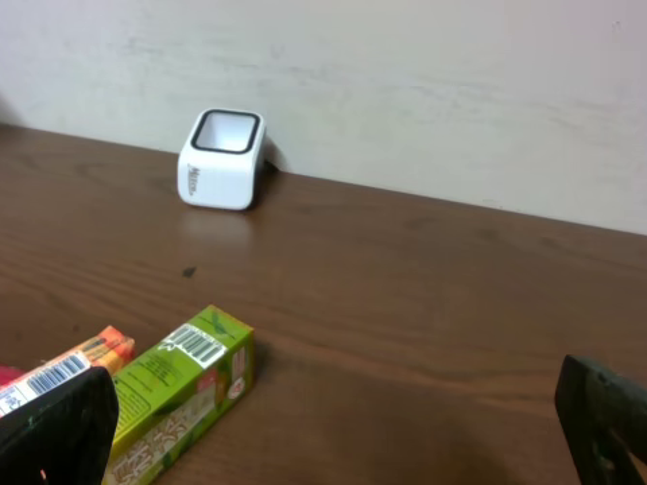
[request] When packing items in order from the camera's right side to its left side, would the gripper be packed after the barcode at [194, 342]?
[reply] No
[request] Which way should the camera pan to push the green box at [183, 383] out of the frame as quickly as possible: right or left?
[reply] Right
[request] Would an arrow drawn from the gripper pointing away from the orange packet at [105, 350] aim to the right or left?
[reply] Right
